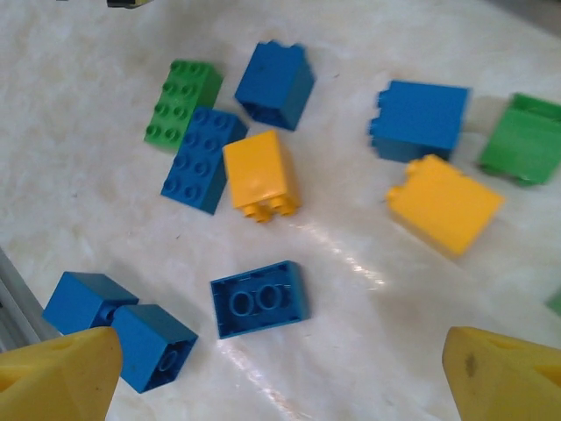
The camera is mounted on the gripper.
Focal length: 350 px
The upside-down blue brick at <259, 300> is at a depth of 18.3 cm.
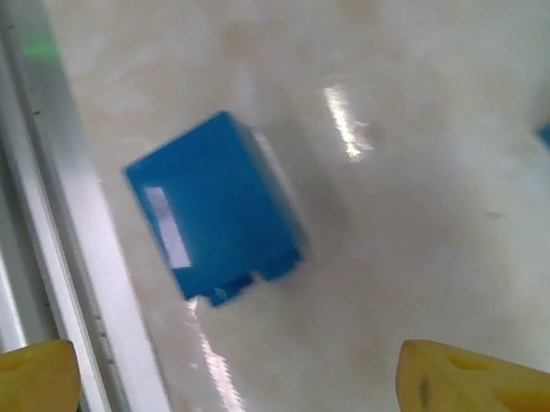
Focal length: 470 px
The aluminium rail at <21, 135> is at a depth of 16.2 cm.
